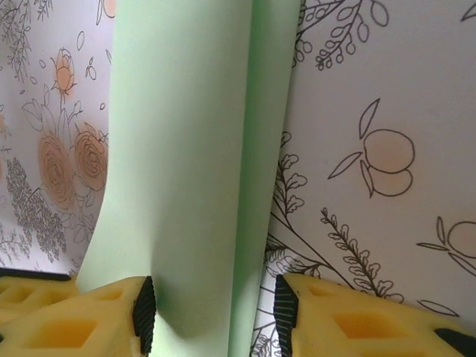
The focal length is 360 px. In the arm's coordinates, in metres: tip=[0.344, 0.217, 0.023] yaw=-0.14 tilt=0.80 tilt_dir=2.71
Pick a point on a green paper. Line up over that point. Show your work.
Green paper: at (167, 224)
Going straight down, the gripper lands at: (216, 291)
Error right in the picture ≈ -0.006 m
Error up in the picture ≈ 0.020 m
Picture right, in the arm's axes = (cos(yaw), sin(yaw)) = (cos(-0.14), sin(-0.14)) = (0.990, -0.140)
Picture up, in the arm's axes = (-sin(yaw), cos(yaw)) = (0.140, 0.990)
Move = error right · picture right + error up · picture up = -0.006 · (0.990, -0.140) + 0.020 · (0.140, 0.990) = (-0.003, 0.021) m
New position = tip + move = (0.344, 0.217) + (-0.003, 0.021) = (0.341, 0.238) m
Length of the move = √((-0.003)² + 0.021²) = 0.021 m
Lined up already (within 0.02 m)? 0.021 ≥ 0.02, so no
